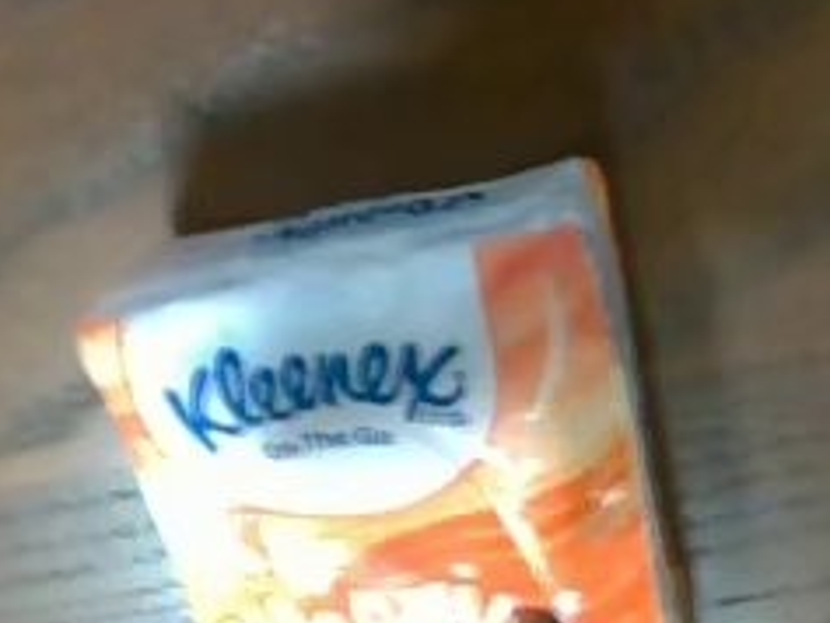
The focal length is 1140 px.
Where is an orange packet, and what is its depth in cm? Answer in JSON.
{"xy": [355, 362], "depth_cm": 10.7}
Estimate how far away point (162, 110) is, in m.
0.13
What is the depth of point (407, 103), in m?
0.13
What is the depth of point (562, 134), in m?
0.12
